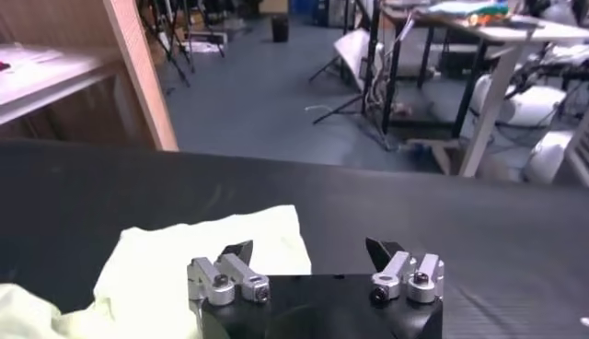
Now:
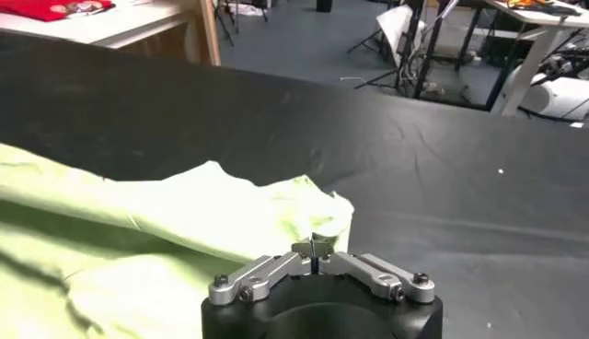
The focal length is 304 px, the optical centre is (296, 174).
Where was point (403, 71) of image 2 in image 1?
[368, 96]
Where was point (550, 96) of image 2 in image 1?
[516, 105]
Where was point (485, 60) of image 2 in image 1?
[445, 74]
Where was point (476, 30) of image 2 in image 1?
[432, 47]
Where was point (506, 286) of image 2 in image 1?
out of view
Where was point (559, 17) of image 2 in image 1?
[524, 33]
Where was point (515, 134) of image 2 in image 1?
[566, 220]
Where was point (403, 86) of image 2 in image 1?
[370, 111]
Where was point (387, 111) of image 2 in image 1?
[369, 204]
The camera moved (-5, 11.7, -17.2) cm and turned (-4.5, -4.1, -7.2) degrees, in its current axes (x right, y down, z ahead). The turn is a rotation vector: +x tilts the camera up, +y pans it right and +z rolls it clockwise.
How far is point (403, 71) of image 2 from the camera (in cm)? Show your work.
Match in image 1: (368, 96)
Lens distortion: small
With the camera's turn undone = (368, 96) rotated by (4.5, 4.1, 7.2) degrees = (405, 80)
Shift in y = 80 - 71 = 9 px, too small to triangulate
Estimated depth ≈ 212.4 cm
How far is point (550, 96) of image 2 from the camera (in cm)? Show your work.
Match in image 1: (516, 105)
Lens distortion: small
With the camera's turn undone = (516, 105) rotated by (4.5, 4.1, 7.2) degrees = (565, 107)
Shift in x = 565 - 550 = 15 px
Pixels from centre = 565 - 296 = 269 px
Depth = (focal length · move right - pixels from centre · move ahead) / shift = (304 · (-5) - 269 · (-17.2)) / 15 = (-1520 - (-4626.8)) / 15 = 3106.8 / 15 = 207.1 cm
